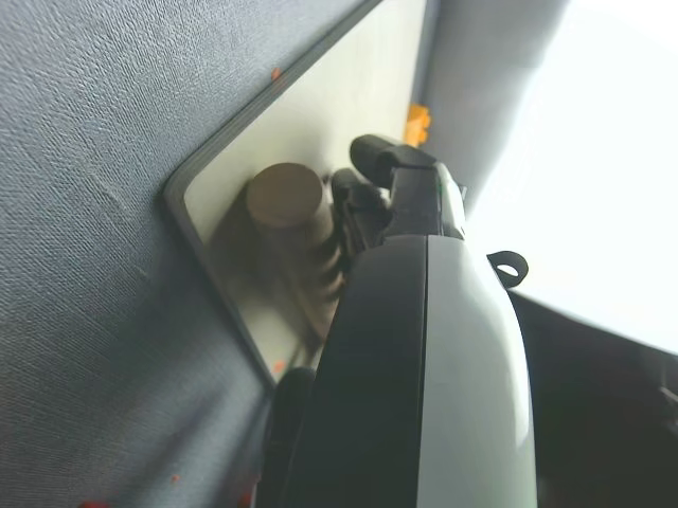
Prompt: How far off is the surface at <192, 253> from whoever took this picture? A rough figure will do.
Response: 11 cm

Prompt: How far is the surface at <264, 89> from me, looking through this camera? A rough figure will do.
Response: 12 cm

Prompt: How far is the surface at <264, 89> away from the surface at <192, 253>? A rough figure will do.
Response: 6 cm

